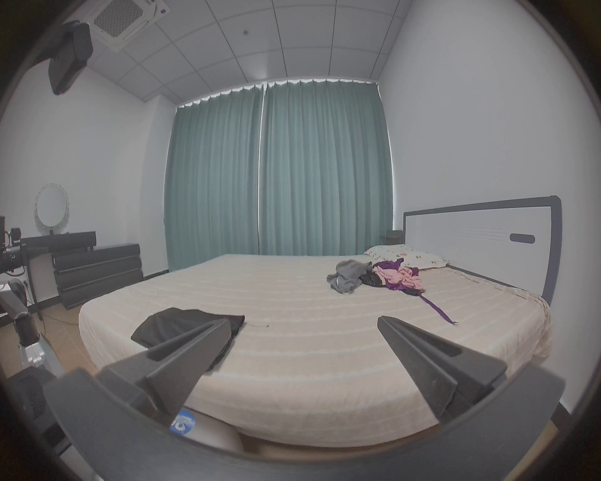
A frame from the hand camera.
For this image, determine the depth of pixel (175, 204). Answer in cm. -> The camera is 203.5 cm from pixel (175, 204).
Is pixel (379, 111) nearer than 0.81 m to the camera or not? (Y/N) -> N.
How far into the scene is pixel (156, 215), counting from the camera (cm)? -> Estimated at 190.7 cm.
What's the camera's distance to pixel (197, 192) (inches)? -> Depth: 78.6 in.
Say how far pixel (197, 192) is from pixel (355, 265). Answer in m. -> Estimated: 2.244 m.
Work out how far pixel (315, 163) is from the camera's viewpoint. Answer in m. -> About 1.850 m.
